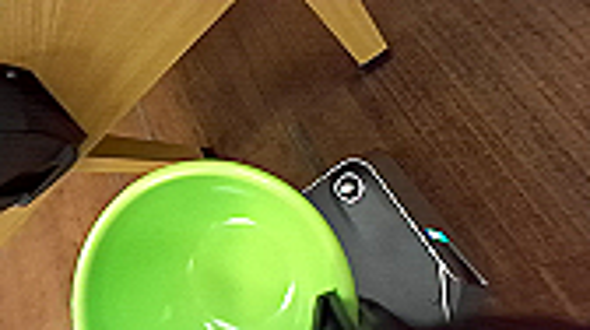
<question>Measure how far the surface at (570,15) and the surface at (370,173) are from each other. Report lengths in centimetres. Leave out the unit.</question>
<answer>55.5</answer>
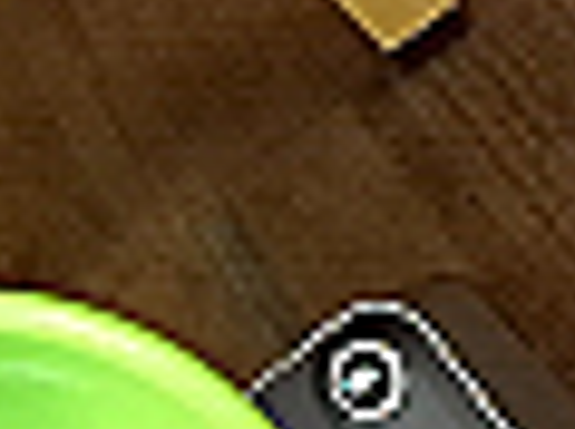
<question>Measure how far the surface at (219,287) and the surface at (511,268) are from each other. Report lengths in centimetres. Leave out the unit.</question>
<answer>32.8</answer>
